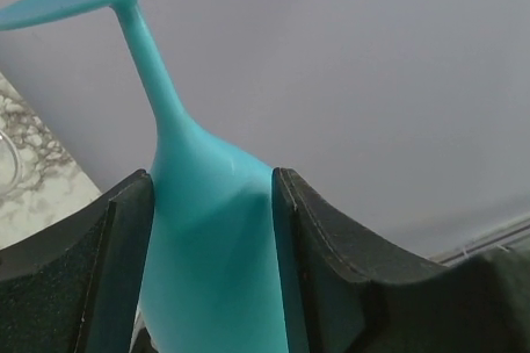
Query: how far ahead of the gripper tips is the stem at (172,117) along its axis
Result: 8 mm along the approach axis.
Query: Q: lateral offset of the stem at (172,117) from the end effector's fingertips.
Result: Approximately 11 mm left.
